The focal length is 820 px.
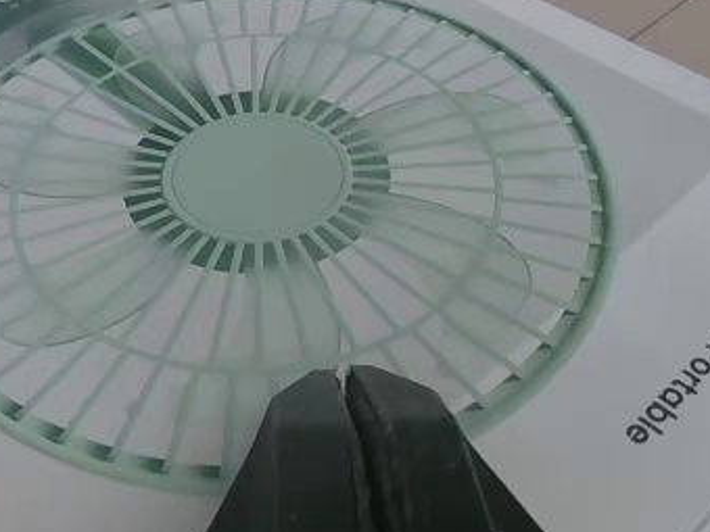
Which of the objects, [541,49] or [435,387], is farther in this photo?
[541,49]

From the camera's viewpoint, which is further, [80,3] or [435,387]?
[80,3]

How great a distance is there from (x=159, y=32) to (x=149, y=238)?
0.179 feet

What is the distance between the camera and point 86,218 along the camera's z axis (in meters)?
0.12

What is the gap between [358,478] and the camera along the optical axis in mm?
72

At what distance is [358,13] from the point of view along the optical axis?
16.5cm

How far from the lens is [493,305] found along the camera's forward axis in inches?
4.62

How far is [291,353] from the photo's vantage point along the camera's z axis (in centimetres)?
11.0

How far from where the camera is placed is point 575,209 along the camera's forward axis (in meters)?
0.13

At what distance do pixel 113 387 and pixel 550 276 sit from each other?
2.49 inches

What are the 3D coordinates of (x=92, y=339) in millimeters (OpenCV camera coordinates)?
(-35, 10, 110)

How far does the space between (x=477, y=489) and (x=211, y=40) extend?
11.1 cm

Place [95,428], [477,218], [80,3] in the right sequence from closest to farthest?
[95,428]
[477,218]
[80,3]

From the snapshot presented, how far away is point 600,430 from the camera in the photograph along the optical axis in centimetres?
10.5

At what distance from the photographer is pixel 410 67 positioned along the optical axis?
0.504ft

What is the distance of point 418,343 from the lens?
0.11 m

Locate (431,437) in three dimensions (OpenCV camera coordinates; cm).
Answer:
(0.7, 1.7, 8.0)

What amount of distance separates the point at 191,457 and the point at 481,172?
2.62 inches

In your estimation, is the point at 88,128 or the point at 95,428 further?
the point at 88,128

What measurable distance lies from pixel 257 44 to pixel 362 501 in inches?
4.27

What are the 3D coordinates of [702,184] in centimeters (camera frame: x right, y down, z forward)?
(5.5, -1.3, 13.5)

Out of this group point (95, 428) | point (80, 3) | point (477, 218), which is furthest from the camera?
point (80, 3)

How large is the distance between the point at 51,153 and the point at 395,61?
0.06 meters
